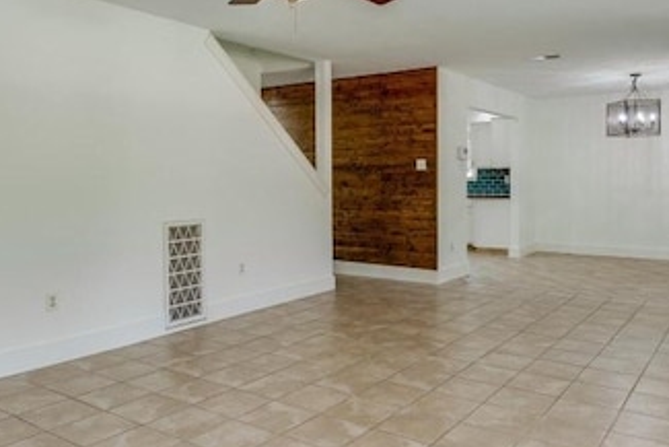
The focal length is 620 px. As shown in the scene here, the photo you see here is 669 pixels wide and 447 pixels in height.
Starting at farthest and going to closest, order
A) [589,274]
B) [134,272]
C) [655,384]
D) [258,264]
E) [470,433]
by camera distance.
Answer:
[589,274] > [258,264] > [134,272] > [655,384] > [470,433]

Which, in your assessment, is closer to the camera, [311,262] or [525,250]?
[311,262]

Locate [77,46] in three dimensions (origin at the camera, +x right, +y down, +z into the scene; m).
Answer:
(-1.74, -1.20, 4.09)

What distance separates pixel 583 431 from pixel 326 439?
4.04ft

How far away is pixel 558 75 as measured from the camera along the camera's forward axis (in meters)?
7.28

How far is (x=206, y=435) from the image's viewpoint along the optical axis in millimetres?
2945

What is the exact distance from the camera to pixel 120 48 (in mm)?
4363

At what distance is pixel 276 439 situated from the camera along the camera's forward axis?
291 centimetres

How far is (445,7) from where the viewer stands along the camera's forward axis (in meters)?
4.35

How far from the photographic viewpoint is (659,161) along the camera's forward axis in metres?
8.73

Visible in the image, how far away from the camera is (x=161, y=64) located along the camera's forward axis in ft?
15.3

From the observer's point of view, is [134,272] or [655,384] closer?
[655,384]

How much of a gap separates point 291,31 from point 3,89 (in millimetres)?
2356

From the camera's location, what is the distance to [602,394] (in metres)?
3.52

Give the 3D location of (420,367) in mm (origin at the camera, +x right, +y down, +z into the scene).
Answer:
(547, 913, 4002)

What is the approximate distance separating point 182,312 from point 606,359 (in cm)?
313

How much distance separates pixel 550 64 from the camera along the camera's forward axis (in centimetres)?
663

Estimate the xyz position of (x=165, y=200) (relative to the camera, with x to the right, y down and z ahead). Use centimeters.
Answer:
(-132, -18, 479)

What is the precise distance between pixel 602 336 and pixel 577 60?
120 inches

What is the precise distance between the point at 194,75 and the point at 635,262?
259 inches

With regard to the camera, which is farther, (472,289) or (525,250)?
(525,250)

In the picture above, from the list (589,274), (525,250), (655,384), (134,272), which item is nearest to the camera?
(655,384)

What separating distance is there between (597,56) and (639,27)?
120 centimetres
